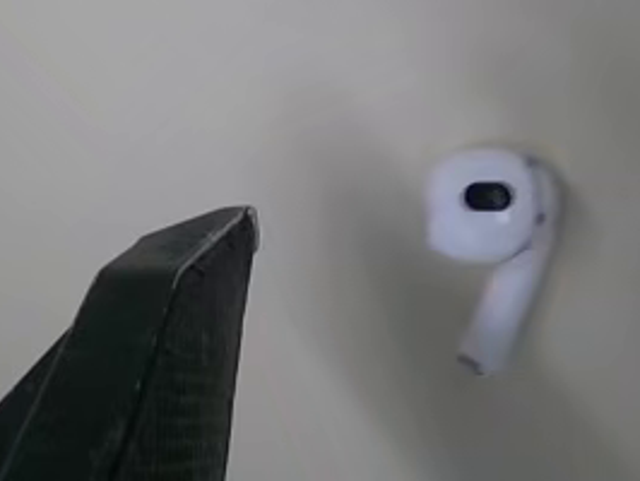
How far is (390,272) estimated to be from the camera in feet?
0.441

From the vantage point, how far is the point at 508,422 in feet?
0.449

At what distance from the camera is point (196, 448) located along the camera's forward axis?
80 millimetres

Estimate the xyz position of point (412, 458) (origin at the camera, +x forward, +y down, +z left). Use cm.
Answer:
(14.0, 3.2, -1.4)

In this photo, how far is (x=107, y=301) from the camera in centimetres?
7.5

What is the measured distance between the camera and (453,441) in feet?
0.456

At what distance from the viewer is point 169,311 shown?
0.075 meters

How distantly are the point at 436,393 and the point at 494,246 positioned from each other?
0.025 meters

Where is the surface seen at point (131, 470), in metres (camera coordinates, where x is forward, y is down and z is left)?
(0.067, 0.015, 0.013)

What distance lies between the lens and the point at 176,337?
2.99 inches

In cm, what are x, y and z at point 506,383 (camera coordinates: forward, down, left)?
(13.6, 2.0, -2.7)

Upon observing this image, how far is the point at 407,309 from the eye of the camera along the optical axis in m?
0.135

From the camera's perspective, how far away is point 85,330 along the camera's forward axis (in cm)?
7.3

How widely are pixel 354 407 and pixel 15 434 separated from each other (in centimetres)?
7.7
